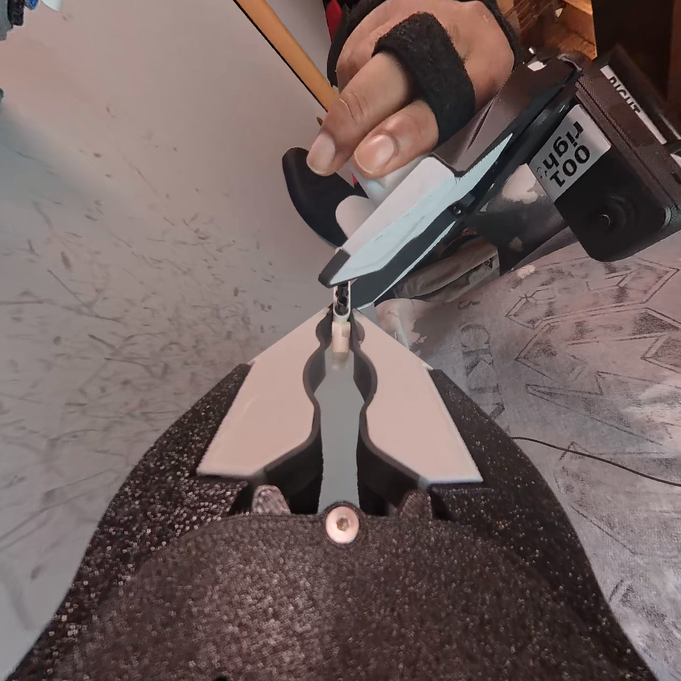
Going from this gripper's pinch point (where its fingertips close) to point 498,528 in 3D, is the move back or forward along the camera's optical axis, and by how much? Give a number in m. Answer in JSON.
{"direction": "back", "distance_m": 0.098}

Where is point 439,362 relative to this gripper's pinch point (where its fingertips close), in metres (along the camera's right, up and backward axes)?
(0.095, -0.035, -0.122)

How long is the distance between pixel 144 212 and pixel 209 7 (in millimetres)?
379

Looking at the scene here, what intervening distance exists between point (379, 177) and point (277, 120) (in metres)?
0.34

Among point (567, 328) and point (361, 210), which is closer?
point (361, 210)

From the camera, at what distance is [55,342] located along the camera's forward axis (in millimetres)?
117

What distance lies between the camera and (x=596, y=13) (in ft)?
9.78

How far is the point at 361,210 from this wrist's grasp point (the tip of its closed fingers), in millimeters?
72

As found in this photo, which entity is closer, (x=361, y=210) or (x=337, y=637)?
(x=337, y=637)

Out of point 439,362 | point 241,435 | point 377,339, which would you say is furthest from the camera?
point 439,362

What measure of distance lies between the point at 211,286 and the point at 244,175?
14.2cm

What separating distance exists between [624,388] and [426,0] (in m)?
0.24

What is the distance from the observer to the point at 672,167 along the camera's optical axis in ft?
0.44

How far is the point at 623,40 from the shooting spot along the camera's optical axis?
9.975ft

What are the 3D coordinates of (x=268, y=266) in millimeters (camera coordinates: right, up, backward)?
(-59, 61, -236)

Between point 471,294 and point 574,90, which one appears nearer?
point 574,90

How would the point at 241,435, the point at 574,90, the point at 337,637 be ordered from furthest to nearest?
the point at 574,90
the point at 241,435
the point at 337,637

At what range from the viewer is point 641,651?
0.16 meters

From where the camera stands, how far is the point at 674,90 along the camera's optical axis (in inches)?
121.92

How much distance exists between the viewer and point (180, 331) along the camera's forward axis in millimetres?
159

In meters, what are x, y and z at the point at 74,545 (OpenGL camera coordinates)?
(-0.092, -0.071, -0.099)

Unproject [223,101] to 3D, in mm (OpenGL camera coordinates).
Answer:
(-118, 241, -288)

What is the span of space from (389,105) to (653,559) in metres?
0.28

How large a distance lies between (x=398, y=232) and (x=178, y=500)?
0.11 metres

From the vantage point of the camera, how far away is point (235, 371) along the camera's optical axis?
0.09 metres

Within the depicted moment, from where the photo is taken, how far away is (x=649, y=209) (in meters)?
0.13

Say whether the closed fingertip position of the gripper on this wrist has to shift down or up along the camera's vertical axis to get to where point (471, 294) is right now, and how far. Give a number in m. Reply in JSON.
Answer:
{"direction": "up", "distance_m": 0.030}
